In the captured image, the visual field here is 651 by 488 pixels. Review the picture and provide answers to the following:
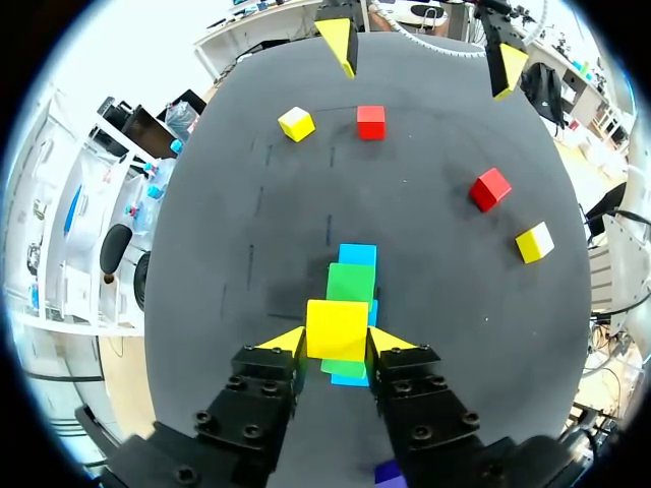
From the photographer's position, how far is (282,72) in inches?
12.26

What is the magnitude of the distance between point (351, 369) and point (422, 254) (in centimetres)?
12.1

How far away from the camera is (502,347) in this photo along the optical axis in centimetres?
14.9

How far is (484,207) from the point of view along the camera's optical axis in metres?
0.18

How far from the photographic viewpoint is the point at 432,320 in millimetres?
172

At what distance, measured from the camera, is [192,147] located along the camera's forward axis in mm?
296

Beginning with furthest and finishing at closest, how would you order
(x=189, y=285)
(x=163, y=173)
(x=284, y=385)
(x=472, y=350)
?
(x=163, y=173) > (x=189, y=285) > (x=472, y=350) > (x=284, y=385)

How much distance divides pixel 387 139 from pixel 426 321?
0.20m

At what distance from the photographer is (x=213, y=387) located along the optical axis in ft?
0.61

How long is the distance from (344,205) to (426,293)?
117 mm

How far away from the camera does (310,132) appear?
0.812 ft

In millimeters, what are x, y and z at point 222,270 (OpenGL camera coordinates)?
(-130, -26, -220)

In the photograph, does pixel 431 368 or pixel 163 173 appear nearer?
pixel 431 368

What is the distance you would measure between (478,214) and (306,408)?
0.27 meters

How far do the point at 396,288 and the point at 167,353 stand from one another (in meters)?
0.32

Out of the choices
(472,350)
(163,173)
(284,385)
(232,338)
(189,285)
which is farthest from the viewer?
(163,173)

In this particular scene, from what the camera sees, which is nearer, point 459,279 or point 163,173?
point 459,279

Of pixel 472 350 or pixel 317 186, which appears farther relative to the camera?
pixel 317 186

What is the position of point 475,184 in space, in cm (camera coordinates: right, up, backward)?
(14.1, 6.5, -17.6)

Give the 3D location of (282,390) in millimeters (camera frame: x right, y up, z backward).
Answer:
(-19, -51, -62)

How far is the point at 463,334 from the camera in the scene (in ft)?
0.53

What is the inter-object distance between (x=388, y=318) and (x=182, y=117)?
1977 millimetres

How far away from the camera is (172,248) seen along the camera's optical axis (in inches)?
9.64
